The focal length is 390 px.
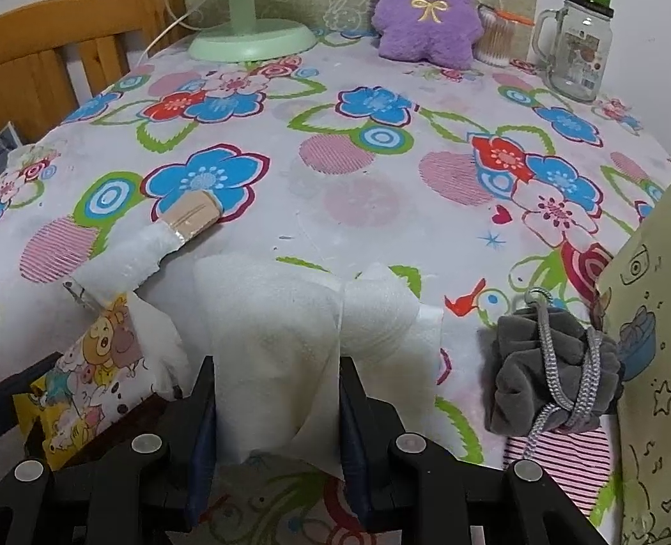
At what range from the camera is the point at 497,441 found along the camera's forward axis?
0.463 ft

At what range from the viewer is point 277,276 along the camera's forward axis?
104 millimetres

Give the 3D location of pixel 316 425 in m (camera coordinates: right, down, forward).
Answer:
(-0.004, 0.037, 0.092)

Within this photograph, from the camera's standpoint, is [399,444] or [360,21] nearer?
[399,444]

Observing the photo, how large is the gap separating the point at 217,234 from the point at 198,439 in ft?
0.493

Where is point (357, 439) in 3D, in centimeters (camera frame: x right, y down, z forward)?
(0.6, 3.7, 8.3)

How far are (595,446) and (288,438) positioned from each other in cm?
14.2

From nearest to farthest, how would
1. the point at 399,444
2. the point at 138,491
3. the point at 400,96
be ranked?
1. the point at 138,491
2. the point at 399,444
3. the point at 400,96

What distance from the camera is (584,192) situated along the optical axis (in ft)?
0.864

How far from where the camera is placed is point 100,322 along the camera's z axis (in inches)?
4.49

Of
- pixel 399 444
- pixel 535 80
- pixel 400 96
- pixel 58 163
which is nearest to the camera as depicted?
pixel 399 444

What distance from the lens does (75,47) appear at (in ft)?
1.807

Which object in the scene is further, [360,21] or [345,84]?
[360,21]

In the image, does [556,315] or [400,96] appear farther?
[400,96]

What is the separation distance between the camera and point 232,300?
10.1cm

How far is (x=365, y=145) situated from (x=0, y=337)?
0.886 feet

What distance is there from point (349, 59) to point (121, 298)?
41.4 centimetres

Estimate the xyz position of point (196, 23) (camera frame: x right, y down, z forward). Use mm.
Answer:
(-217, -419, 532)

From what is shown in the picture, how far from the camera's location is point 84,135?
0.295 meters

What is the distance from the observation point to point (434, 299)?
0.616 feet

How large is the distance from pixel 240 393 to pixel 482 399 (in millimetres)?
109

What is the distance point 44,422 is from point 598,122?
0.551 meters

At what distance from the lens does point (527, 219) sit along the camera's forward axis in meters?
0.235
